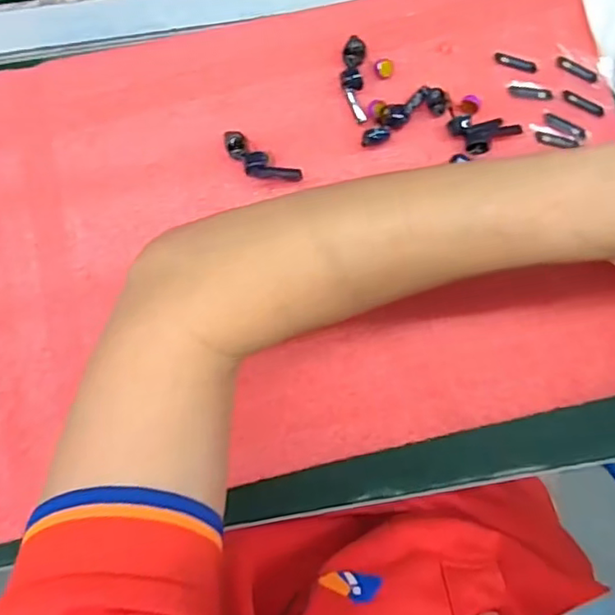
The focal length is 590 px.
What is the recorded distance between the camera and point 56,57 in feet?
1.172

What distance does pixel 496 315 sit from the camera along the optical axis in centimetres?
34.5

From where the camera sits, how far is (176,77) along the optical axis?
345mm

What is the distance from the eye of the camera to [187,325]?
0.227 metres

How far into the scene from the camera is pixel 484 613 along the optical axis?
291 millimetres

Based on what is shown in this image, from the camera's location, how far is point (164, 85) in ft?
1.133

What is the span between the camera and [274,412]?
0.347 meters

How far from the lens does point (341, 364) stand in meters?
0.346

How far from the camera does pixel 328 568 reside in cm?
28.9

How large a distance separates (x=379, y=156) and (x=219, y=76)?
0.359 feet

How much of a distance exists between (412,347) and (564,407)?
0.091 metres

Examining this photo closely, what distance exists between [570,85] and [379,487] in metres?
0.264

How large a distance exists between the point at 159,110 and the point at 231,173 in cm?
5.9

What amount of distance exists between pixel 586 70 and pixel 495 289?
0.150 metres

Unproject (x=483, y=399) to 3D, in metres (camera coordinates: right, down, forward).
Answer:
(0.099, 0.049, 0.347)

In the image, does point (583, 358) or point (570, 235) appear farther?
point (583, 358)

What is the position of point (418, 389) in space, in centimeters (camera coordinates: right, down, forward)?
(6.2, 4.4, 34.7)

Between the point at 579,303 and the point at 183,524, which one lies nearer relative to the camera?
the point at 183,524

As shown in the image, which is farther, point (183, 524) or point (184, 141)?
point (184, 141)

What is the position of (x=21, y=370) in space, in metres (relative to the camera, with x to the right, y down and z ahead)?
(-0.163, 0.033, 0.347)

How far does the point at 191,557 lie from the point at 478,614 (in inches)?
6.06
